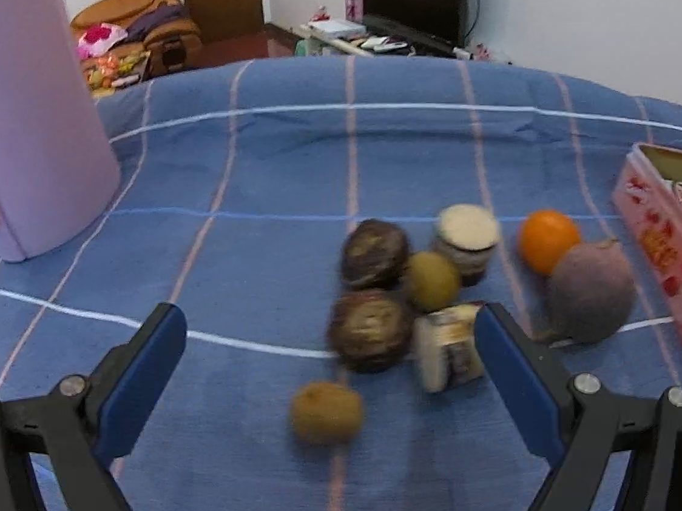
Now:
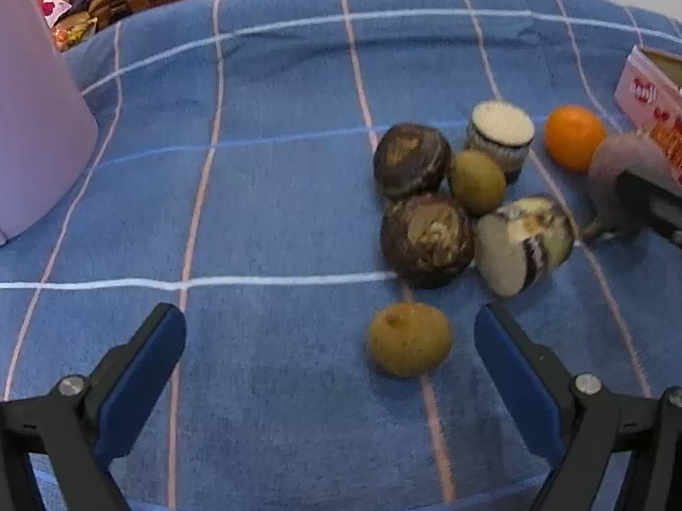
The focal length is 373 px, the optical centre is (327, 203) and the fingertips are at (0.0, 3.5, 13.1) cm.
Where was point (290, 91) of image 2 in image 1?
[288, 172]
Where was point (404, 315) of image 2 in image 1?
[318, 393]
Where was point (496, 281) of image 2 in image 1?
[422, 377]
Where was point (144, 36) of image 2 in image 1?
[171, 99]
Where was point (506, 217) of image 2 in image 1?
[435, 321]
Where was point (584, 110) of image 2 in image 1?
[561, 214]
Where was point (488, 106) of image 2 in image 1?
[457, 209]
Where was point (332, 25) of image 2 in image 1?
[336, 113]
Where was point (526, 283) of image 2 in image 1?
[449, 384]
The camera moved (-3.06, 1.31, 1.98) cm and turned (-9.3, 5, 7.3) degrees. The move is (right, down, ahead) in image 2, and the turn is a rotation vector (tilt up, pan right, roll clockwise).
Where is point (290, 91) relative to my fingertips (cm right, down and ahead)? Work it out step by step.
In image 1: (288, 172)
Lens distortion: small
Corrected for the turn = (288, 172) rotated by (9.3, -5, -7.3) degrees = (245, 117)
Disparity in x = 245 − 290 = -45 px
Pixels from centre = 245 − 327 = -82 px
Depth = (focal length × move right − pixels from centre × move ahead) ÷ disparity = (373 × (-3.06) − (-82) × 1.98) ÷ (-45) = (-1141.38 − (-162.36)) ÷ (-45) = -979.02 ÷ (-45) = 21.8 cm
Right of the camera ≈ -2.2 cm
Down from the camera ≈ -6.8 cm
From the fingertips = (right, down, depth) − fingertips = (-2.2, -6.8, 21.8) − (0.0, 3.5, 13.1) = (-2.2, -10.3, 8.7) cm
Between the fingers? no
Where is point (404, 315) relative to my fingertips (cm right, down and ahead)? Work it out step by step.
In image 1: (318, 393)
Lens distortion: large, but it has little effect on this depth
Corrected for the turn = (318, 393) rotated by (9.3, -5, -7.3) degrees = (306, 324)
Disparity in x = 306 − 404 = -98 px
Pixels from centre = 306 − 327 = -21 px
Depth = (focal length × move right − pixels from centre × move ahead) ÷ disparity = (373 × (-3.06) − (-21) × 1.98) ÷ (-98) = (-1141.38 − (-41.58)) ÷ (-98) = -1099.8 ÷ (-98) = 11.2 cm
Right of the camera ≈ 2.4 cm
Down from the camera ≈ 3.5 cm
From the fingertips = (right, down, depth) − fingertips = (2.4, 3.5, 11.2) − (0.0, 3.5, 13.1) = (2.4, 0.0, -1.9) cm
Between the fingers? maybe
